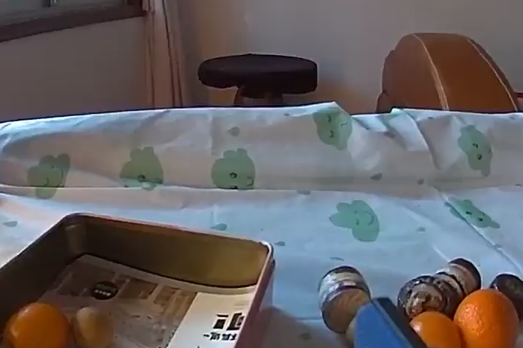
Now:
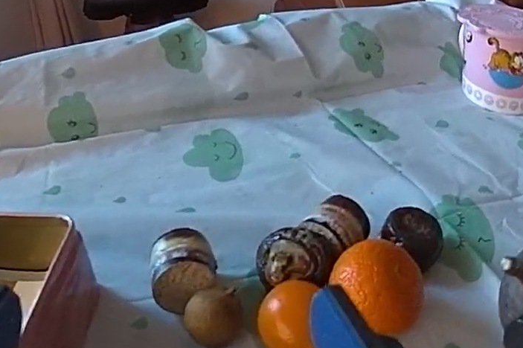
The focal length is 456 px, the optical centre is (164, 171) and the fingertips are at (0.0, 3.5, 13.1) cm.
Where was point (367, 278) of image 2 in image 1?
[485, 312]
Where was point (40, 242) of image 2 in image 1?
[222, 264]
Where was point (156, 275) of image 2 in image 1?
[329, 298]
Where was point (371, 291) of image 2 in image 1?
[487, 321]
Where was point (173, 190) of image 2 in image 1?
[324, 242]
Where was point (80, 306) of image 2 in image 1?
[265, 316]
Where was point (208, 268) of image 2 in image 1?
[367, 297]
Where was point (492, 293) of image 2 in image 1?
out of view
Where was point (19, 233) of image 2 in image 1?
[207, 253]
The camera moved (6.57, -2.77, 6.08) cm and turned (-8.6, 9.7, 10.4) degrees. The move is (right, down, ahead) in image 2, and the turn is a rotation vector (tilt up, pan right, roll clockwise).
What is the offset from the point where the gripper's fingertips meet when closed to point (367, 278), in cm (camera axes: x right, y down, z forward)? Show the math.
In image 1: (485, 312)
Lens distortion: too large to triangulate
Depth by eye ≈ 17.1 cm
Right of the camera ≈ 8.4 cm
Down from the camera ≈ 4.4 cm
From the fingertips = (right, down, depth) - fingertips = (8.4, 4.4, 17.1) - (0.0, 3.5, 13.1) = (8.4, 0.9, 4.0) cm
Would closing now pinch that exact spot? no
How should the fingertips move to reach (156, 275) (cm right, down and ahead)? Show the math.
In image 1: (329, 298)
Lens distortion: too large to triangulate
Depth by eye ≈ 20.9 cm
Right of the camera = (x - centre x) * depth / focal length = (156 - 164) * 20.9 / 456 = -0.4 cm
Down from the camera = (y - centre y) * depth / focal length = (275 - 171) * 20.9 / 456 = 4.8 cm
From the fingertips = (right, down, depth) - fingertips = (-0.4, 4.8, 20.9) - (0.0, 3.5, 13.1) = (-0.4, 1.3, 7.8) cm
Would closing now pinch that exact spot? no
